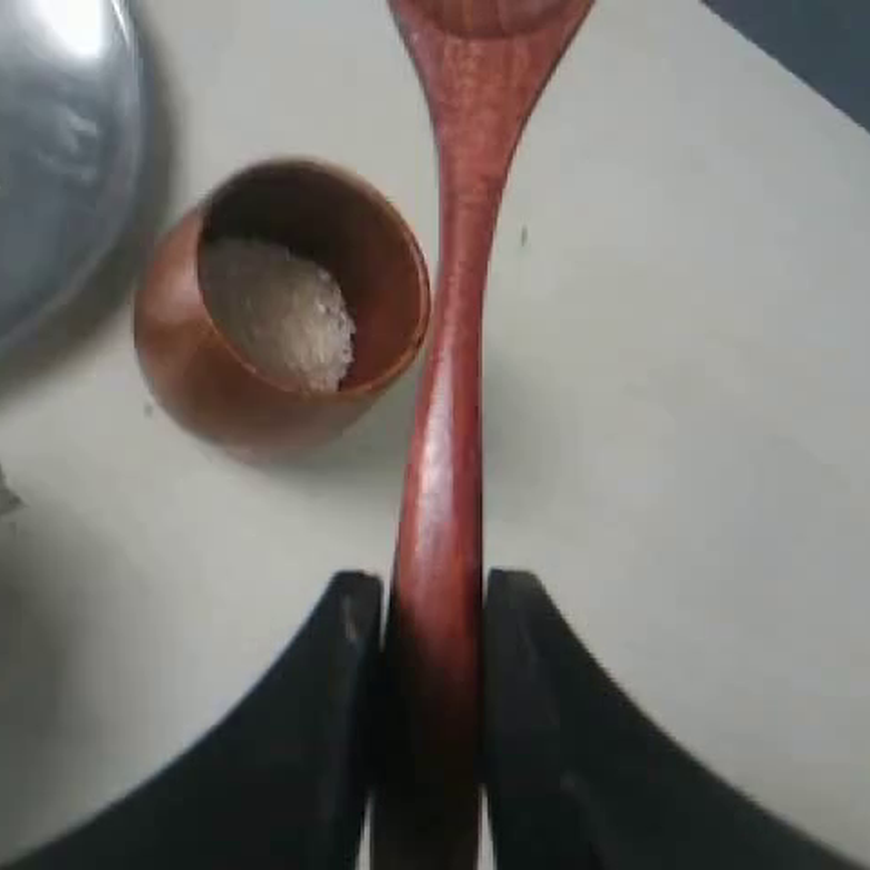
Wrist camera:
Wider than 0.06 m? I mean the bowl @ (309, 207).
yes
I want to know how far the spoon @ (486, 55) is from the camera. Use metres. Digits only.
0.128
